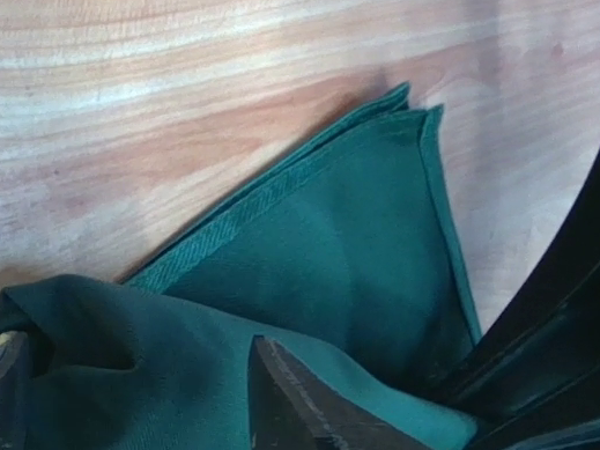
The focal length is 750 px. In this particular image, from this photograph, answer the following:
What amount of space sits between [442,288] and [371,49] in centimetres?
8.9

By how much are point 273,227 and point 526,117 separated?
148 millimetres

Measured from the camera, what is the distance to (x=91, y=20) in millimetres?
174

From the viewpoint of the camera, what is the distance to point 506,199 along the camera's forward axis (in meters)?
0.320

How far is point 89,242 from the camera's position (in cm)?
17.8

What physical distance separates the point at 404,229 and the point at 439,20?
74 mm

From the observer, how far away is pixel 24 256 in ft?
0.541

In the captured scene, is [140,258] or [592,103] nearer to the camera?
[140,258]

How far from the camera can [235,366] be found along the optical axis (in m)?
0.187

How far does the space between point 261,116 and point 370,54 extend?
0.169ft

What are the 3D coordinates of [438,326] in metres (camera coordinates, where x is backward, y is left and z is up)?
(-0.279, -0.047, -0.036)

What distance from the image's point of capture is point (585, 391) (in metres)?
0.226

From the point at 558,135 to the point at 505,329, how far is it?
0.128m

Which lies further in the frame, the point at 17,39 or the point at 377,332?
the point at 377,332

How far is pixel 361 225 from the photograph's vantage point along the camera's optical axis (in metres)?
0.252

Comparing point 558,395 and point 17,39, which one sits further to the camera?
point 558,395

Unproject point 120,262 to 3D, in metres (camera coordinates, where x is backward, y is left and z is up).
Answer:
(-0.185, 0.045, -0.009)

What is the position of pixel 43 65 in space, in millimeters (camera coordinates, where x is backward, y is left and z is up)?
(-166, 59, 37)

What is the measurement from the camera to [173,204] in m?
0.196

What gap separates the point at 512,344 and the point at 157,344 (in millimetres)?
122

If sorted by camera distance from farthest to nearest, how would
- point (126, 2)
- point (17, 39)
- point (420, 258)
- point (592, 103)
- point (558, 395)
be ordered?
point (592, 103) > point (420, 258) > point (558, 395) > point (126, 2) > point (17, 39)

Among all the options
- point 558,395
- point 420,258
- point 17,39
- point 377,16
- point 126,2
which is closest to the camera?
point 17,39

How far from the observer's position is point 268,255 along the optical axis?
8.67 inches
